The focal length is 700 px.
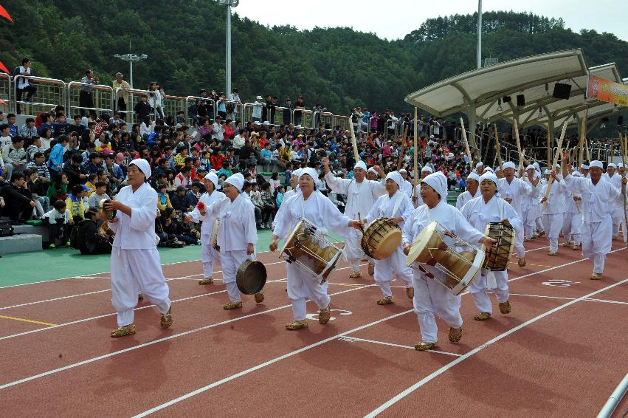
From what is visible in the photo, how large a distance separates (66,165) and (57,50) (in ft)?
98.1

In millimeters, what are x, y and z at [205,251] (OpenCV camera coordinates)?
(-1863, 729, 12023)

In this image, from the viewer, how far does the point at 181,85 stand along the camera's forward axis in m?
47.2

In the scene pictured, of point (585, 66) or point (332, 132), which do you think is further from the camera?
point (332, 132)

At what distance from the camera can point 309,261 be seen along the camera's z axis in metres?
8.45

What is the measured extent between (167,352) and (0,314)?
3.17 m

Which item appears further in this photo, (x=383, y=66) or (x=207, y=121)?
(x=383, y=66)

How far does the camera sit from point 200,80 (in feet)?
156

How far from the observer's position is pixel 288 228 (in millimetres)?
9156

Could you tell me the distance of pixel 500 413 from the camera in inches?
225

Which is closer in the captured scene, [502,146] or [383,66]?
[502,146]

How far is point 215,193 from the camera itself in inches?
482

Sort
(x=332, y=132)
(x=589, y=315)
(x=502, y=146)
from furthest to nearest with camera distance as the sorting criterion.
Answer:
(x=502, y=146) > (x=332, y=132) > (x=589, y=315)

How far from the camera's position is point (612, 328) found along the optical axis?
8594 millimetres

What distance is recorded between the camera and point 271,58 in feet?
172

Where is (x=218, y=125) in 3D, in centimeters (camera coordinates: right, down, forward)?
(-316, -278, 2322)

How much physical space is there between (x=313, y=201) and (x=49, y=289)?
497cm

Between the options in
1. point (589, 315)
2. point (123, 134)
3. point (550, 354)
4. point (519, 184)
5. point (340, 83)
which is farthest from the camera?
point (340, 83)

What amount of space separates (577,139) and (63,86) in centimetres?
2649

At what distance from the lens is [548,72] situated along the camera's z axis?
81.8ft

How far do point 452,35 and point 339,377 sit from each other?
75961mm

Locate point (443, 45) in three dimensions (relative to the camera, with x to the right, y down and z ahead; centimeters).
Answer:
(1334, -1688, 7231)

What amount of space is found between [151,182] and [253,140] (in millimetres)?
6597
